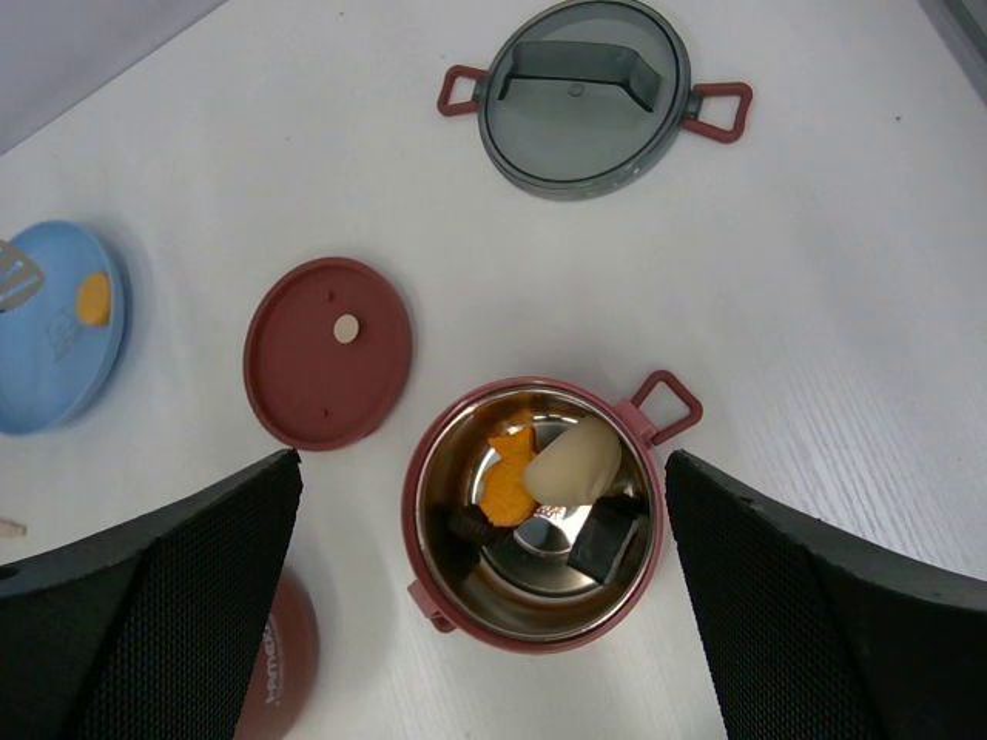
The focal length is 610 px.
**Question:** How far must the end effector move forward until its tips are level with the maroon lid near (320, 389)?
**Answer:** It's 20.1 cm.

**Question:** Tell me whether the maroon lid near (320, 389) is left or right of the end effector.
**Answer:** I'm going with left.

